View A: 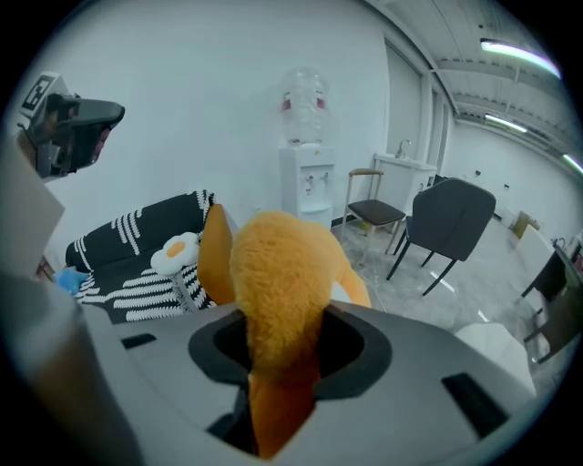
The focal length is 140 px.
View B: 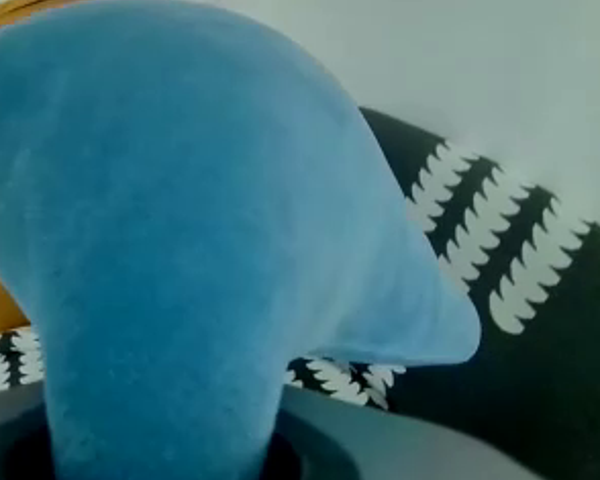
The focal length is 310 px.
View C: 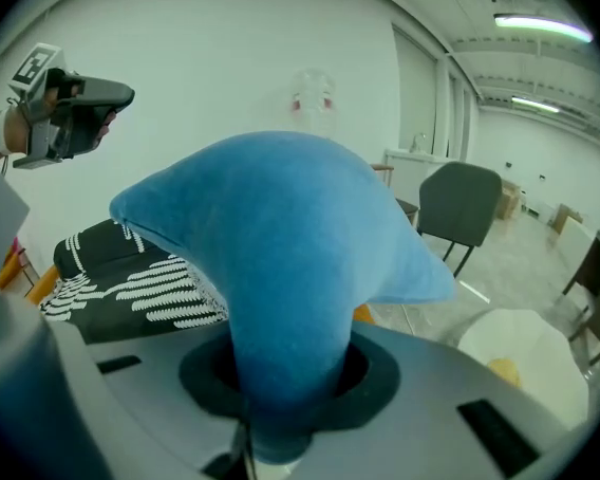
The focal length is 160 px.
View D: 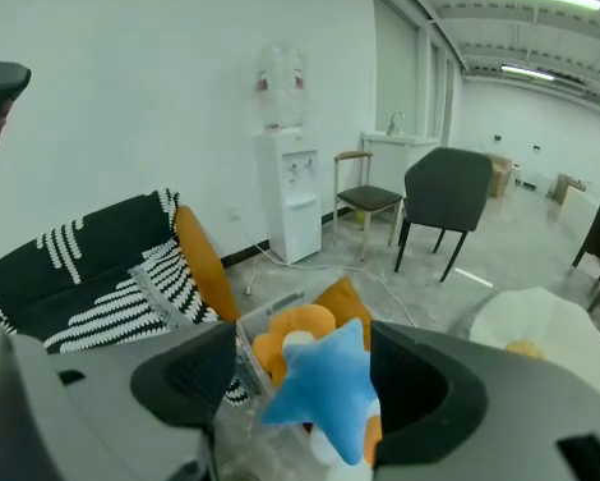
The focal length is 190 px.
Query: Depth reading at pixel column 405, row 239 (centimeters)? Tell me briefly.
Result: Depth: 106.0 cm.
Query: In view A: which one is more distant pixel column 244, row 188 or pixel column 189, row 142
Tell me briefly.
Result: Looks like pixel column 244, row 188.
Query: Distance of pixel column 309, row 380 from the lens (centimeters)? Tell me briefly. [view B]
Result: Maybe 41.0 cm.
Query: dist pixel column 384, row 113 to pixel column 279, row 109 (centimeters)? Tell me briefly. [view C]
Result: I'd say 107.4 cm.
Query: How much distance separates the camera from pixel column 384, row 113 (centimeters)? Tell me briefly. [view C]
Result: Looks like 120.8 cm.
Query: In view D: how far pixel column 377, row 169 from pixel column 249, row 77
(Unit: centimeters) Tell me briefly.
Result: Just about 132.2 cm.
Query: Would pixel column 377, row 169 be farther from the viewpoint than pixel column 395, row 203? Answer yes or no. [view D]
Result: Yes
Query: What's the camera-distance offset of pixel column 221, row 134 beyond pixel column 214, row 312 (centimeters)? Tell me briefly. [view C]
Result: Pixel column 221, row 134 is farther by 27.4 cm.
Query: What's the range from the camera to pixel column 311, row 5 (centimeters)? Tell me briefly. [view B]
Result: 44.5 cm or so.
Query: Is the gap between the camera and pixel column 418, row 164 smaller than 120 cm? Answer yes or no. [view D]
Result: Yes
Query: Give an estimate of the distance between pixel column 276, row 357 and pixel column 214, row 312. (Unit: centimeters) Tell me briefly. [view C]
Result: My estimate is 62.1 cm.
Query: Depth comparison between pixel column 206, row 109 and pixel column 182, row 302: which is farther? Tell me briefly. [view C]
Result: It's pixel column 206, row 109.
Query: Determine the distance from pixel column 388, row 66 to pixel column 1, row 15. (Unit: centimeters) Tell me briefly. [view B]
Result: About 64.4 cm apart.
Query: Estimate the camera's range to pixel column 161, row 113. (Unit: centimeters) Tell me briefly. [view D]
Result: The camera is 69.8 cm from pixel column 161, row 113.
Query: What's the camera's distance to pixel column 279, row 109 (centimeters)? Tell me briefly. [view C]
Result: Maybe 87.8 cm.
